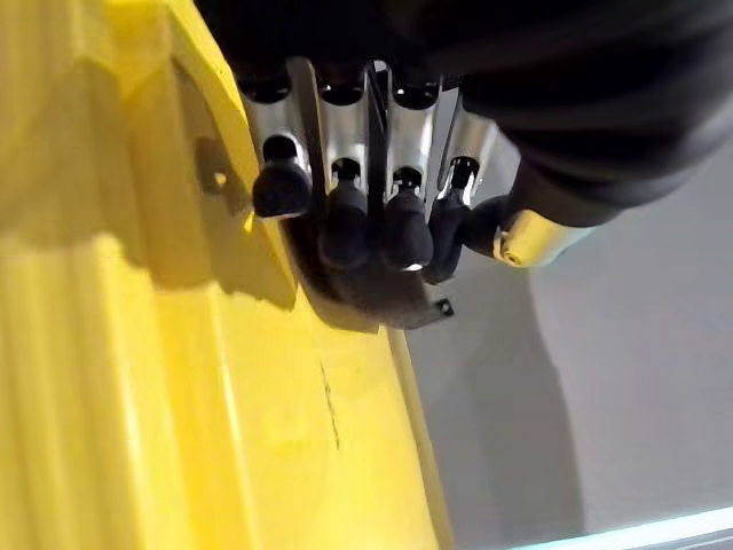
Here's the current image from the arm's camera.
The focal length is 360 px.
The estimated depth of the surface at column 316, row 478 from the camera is 12.2 centimeters.
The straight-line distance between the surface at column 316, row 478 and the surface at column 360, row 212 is 9.0 centimeters.
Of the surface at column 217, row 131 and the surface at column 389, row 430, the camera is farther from the surface at column 389, row 430.
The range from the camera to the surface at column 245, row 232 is 12.2 centimeters.
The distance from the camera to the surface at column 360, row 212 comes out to 9.7 centimeters.
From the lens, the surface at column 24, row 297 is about 6.2 centimeters away.
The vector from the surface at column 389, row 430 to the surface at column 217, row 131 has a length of 17.0 centimeters.
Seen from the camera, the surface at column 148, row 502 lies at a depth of 6.5 centimeters.
